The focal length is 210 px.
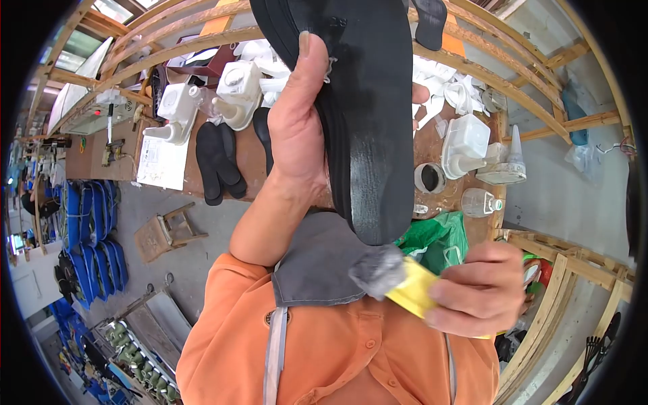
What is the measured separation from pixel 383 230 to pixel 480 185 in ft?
2.27

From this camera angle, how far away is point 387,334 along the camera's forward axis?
19.3cm

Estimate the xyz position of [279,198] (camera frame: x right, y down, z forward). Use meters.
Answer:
(-0.042, -0.010, 0.193)

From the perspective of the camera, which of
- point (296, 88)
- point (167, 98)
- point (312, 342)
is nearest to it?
point (296, 88)

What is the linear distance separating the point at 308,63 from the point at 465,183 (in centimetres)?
71.3

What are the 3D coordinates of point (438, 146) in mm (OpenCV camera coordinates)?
(373, -206, 584)

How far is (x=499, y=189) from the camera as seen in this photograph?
593 millimetres

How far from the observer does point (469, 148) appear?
0.48m

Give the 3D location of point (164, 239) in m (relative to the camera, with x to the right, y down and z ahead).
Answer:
(-0.881, 0.168, 0.896)

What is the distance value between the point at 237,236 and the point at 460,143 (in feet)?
2.02

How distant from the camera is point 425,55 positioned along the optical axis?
10.73 inches

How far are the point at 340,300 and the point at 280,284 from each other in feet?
0.25

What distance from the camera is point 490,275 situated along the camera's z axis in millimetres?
112

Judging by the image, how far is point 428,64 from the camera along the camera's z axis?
0.49m

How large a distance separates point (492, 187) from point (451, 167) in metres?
0.25

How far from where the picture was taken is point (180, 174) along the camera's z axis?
0.61 metres

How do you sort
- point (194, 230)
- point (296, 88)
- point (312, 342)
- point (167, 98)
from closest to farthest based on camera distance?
point (296, 88), point (312, 342), point (167, 98), point (194, 230)

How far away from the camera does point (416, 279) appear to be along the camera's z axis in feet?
0.45

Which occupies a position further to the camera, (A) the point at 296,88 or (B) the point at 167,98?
(B) the point at 167,98

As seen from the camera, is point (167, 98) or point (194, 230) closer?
point (167, 98)

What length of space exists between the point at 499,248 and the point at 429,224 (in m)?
0.54

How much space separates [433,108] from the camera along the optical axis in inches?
22.32

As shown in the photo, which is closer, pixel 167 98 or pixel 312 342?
pixel 312 342
